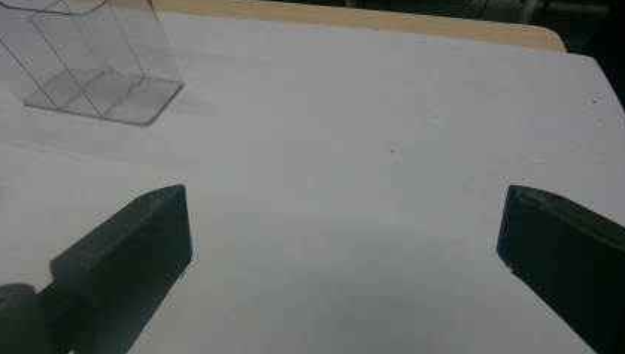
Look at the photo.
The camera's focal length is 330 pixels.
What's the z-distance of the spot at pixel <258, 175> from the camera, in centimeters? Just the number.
21.5
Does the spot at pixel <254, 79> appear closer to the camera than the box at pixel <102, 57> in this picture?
No.
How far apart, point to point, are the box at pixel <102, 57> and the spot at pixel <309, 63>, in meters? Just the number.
0.164
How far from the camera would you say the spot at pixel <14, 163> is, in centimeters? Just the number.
23.0
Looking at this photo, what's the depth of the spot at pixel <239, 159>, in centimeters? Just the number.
22.5
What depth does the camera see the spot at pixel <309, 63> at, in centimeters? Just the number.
29.6
